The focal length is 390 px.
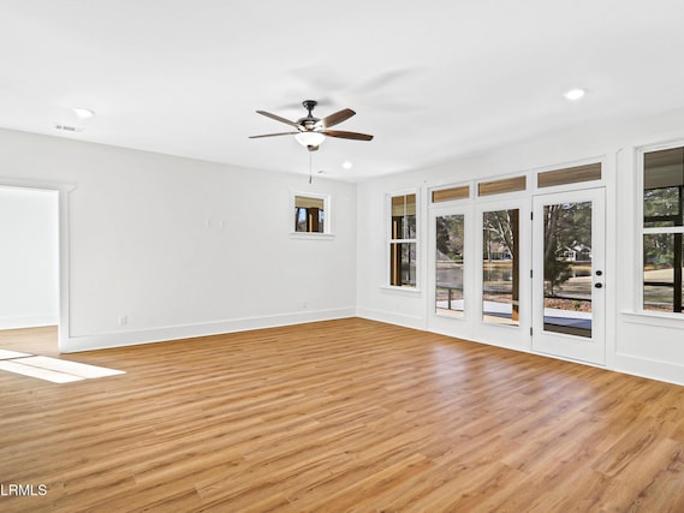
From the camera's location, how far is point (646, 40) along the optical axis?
2710 millimetres

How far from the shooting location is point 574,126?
4.52m

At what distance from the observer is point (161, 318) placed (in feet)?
18.9

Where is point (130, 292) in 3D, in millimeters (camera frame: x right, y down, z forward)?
(-3012, 513, 5497)

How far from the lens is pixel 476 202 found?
5869 mm

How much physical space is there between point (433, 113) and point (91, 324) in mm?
5065

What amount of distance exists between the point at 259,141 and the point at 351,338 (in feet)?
10.4

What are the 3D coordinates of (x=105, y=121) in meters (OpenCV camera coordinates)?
(-2.67, -1.52, 4.36)

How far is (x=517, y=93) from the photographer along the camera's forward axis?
3586 millimetres

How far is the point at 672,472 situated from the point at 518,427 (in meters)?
0.88

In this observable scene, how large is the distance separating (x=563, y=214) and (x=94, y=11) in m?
5.03

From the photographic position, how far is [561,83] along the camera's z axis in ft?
11.1

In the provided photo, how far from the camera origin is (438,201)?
6480 millimetres

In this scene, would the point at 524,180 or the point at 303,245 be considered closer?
the point at 524,180

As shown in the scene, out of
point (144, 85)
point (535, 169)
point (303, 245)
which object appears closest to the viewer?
point (144, 85)

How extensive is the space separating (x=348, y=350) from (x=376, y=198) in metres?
3.45

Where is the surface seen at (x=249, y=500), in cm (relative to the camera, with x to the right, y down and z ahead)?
(-49, 128, 203)

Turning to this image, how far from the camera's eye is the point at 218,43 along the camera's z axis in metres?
2.75

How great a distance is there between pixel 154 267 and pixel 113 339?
1.12 meters

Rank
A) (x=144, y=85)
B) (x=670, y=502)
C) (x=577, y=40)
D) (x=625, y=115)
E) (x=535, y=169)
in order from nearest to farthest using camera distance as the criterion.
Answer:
1. (x=670, y=502)
2. (x=577, y=40)
3. (x=144, y=85)
4. (x=625, y=115)
5. (x=535, y=169)

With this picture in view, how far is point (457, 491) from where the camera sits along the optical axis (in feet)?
7.03

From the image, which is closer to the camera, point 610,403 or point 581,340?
point 610,403

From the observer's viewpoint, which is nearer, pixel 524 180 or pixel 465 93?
pixel 465 93
